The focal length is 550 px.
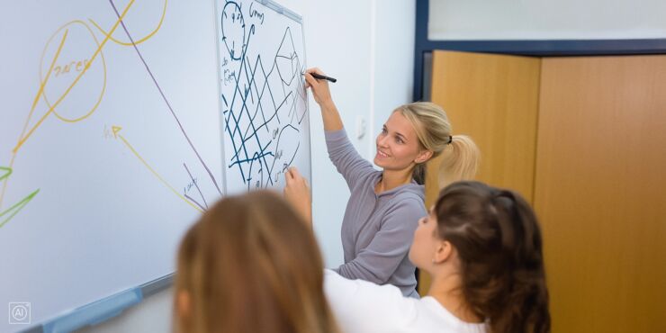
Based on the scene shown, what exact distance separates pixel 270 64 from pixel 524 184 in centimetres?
223

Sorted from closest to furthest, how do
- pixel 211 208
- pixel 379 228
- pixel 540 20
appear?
pixel 211 208
pixel 379 228
pixel 540 20

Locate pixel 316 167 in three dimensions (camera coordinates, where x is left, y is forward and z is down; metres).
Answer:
(0.06, 1.99, 0.00)

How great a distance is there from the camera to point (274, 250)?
0.65 metres

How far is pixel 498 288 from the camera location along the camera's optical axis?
1.01m

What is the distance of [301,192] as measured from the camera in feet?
5.01

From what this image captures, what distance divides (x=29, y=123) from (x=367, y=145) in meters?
1.89

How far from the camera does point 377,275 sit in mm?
1385

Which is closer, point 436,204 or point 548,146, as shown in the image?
point 436,204

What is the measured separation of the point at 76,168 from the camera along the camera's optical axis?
911 mm

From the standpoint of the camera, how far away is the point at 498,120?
316 centimetres

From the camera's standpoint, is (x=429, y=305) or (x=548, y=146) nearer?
(x=429, y=305)

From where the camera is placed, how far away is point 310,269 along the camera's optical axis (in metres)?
0.67

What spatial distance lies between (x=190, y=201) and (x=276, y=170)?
0.42m

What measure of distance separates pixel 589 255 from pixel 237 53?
105 inches

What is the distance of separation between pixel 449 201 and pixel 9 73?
2.56 feet

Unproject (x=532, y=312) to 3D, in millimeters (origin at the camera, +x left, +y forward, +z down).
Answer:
(-378, 1050, 277)

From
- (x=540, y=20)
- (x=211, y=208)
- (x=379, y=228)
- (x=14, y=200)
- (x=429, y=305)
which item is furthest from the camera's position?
(x=540, y=20)

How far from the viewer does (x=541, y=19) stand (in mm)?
3146

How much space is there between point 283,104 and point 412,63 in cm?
187

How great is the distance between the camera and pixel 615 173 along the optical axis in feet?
10.5

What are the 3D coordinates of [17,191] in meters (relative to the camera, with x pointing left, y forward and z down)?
(0.46, 0.81, 0.04)
